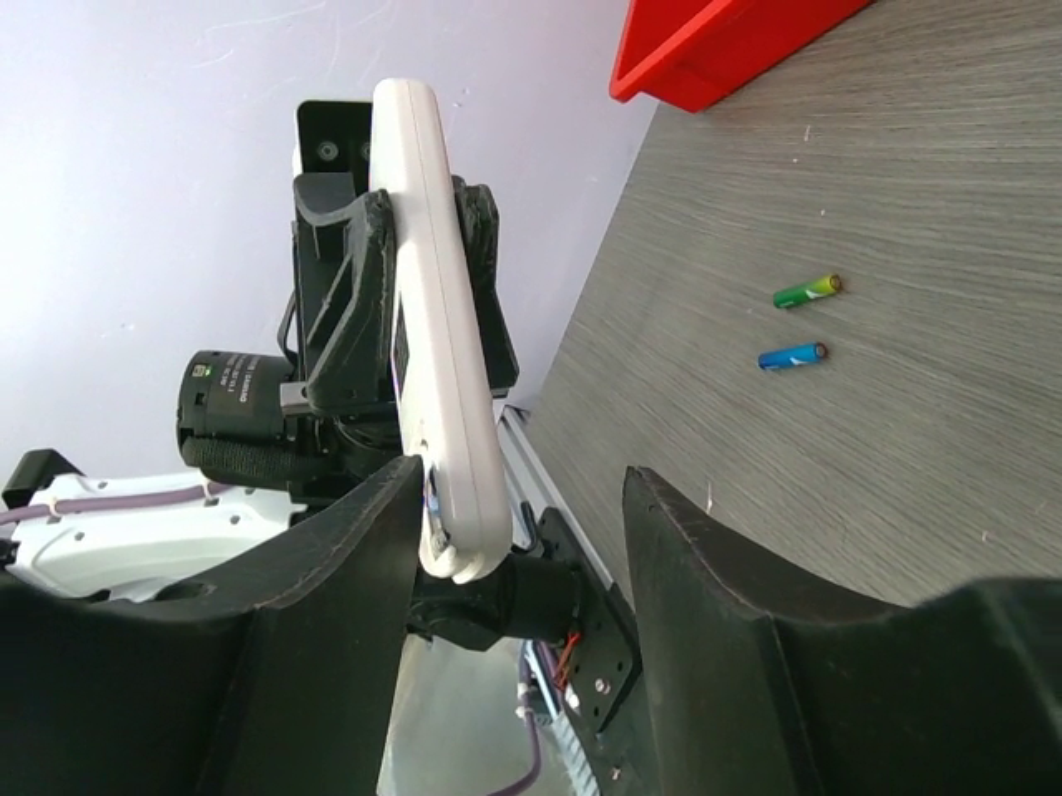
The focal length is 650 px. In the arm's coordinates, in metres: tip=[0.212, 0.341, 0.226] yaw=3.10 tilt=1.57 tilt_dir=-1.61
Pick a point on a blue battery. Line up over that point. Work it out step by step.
Blue battery: pixel (813, 352)
Going straight down, the gripper lands at: (521, 475)
Error right in the image ≈ -0.042 m (measured in the arm's xy plane; from this camera angle, the point appears right of the landing spot)
Error up in the image ≈ 0.158 m
Image right, in the arm's axes = (cos(yaw), sin(yaw)) = (cos(3.10), sin(3.10)) = (-0.999, 0.042)
Image up, in the arm's axes = (-sin(yaw), cos(yaw)) = (-0.042, -0.999)
Move = error right × image right + error up × image up = -0.042 × (-0.999, 0.042) + 0.158 × (-0.042, -0.999) = (0.035, -0.160) m
Target = tip + move = (0.212, 0.341) + (0.035, -0.160) = (0.247, 0.181) m
Distance to move = √(0.035² + (-0.160)²) = 0.164 m
Lined up already (within 0.02 m)? 0.164 ≥ 0.02, so no
